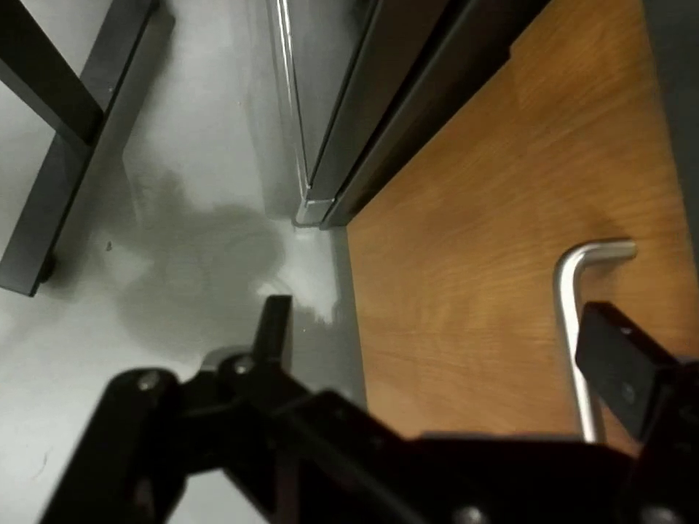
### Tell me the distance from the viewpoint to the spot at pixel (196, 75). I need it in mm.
about 1006 mm

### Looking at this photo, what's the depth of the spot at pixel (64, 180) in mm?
about 875 mm

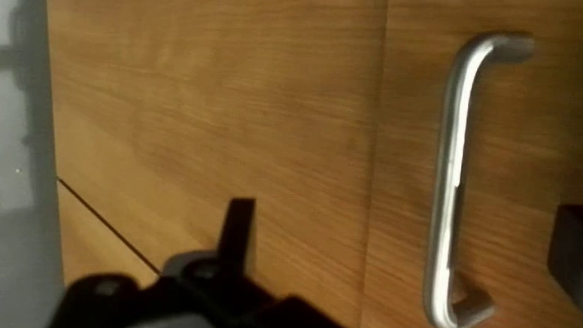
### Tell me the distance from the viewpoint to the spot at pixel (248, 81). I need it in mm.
about 342 mm

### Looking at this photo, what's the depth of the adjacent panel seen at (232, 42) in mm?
about 353 mm

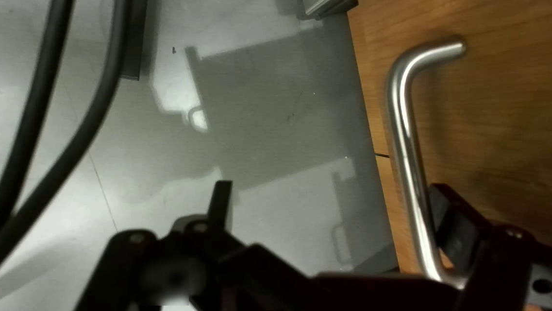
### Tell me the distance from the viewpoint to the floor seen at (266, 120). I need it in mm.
about 958 mm

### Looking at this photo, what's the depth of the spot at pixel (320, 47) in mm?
about 965 mm

